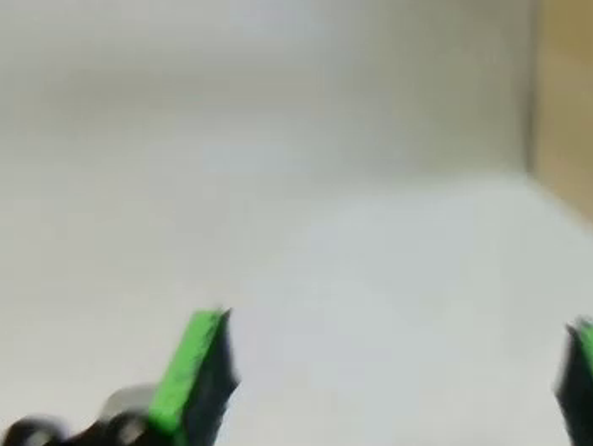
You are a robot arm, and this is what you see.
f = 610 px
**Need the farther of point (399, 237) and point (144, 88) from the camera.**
point (399, 237)

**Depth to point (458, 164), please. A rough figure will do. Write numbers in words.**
thirty-five centimetres

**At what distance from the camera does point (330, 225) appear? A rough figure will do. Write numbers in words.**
thirty-five centimetres

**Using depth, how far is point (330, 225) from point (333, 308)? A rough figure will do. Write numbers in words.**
six centimetres

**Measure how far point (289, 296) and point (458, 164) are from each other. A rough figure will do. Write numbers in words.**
thirteen centimetres

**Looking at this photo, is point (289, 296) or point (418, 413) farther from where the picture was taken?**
point (418, 413)

